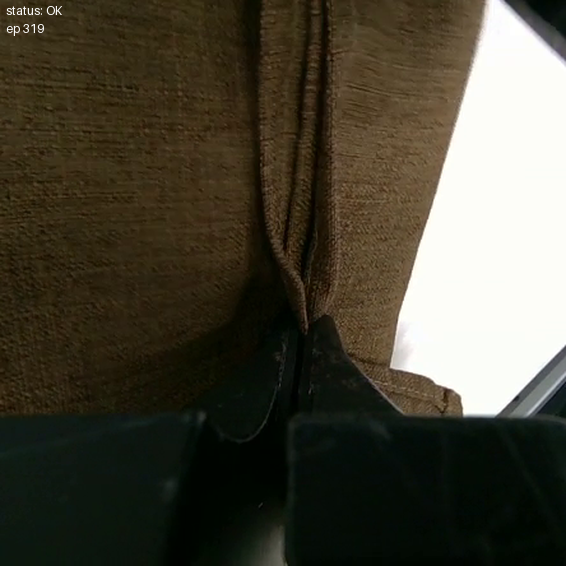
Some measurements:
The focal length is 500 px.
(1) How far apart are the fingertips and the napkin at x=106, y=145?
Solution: Around 7.9 centimeters to the napkin at x=106, y=145.
